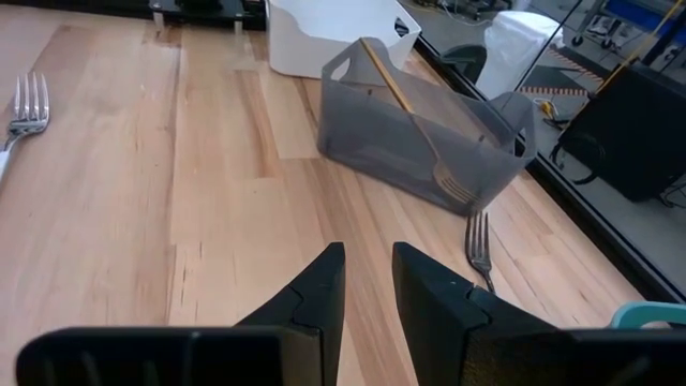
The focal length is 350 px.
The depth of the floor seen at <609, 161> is 192.5 centimeters.
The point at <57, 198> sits 25.1 centimeters from the camera.
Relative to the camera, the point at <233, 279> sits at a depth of 23.6 centimeters.
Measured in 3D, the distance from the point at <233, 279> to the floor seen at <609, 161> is 232.6 centimeters.
